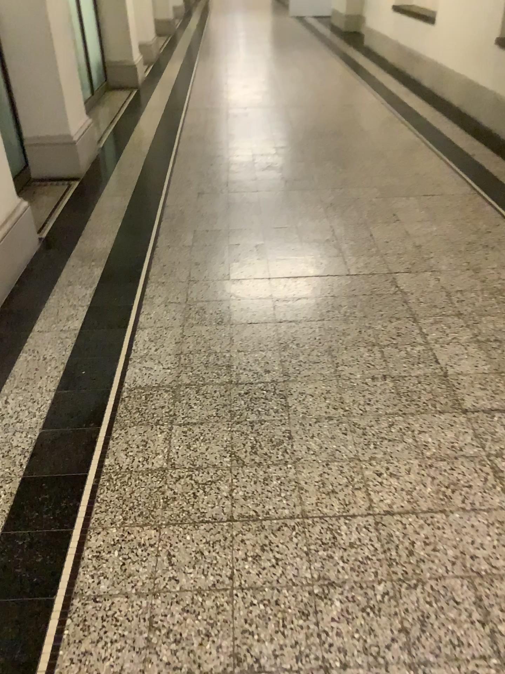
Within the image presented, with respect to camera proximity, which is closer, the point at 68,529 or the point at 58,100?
the point at 68,529

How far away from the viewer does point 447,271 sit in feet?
8.95

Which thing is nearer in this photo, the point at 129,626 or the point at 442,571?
the point at 129,626

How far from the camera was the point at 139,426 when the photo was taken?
1.87m

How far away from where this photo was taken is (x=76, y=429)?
186 cm

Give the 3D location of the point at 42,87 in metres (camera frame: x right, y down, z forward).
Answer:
(-1.40, -1.62, 3.72)

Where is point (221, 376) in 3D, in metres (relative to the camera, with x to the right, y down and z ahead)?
(-0.11, 0.17, 2.09)

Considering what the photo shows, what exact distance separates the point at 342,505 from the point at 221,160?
10.4ft

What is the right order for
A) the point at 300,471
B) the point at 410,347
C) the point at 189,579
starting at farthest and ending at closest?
1. the point at 410,347
2. the point at 300,471
3. the point at 189,579

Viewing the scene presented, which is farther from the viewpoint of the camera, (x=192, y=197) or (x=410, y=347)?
(x=192, y=197)

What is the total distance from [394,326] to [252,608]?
135cm

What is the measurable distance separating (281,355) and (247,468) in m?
0.59

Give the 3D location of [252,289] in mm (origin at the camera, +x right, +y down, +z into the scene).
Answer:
(5, -187, 2604)

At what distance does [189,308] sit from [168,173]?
1.81 meters

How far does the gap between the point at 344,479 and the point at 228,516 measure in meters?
0.37

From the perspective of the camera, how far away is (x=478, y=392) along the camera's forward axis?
1.98m

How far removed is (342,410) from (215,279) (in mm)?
1047

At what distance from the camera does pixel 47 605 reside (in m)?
1.35

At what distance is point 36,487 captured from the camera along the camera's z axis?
1.65m

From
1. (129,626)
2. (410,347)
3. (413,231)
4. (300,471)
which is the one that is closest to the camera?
(129,626)

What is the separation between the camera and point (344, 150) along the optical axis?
436 cm

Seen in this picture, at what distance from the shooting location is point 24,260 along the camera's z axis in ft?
9.16

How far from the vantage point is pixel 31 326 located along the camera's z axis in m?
2.36
